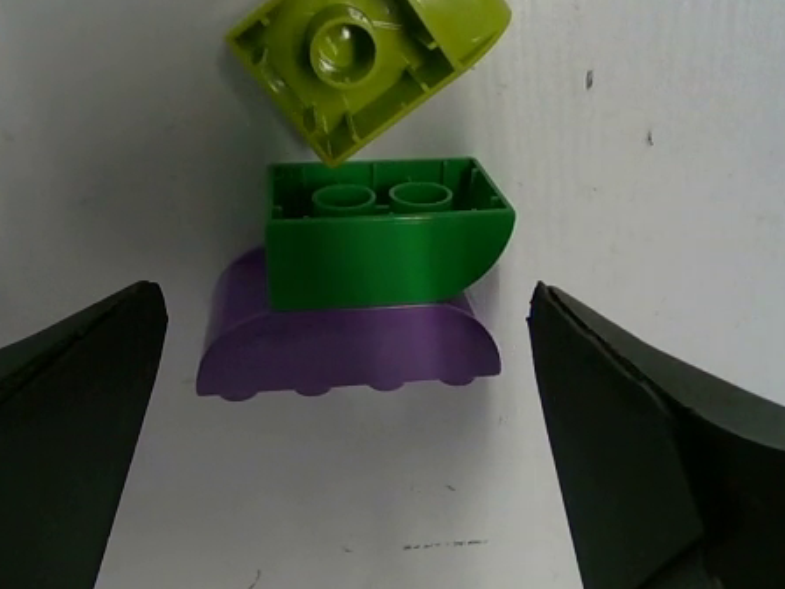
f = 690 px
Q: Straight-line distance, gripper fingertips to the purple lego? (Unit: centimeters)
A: 1.7 cm
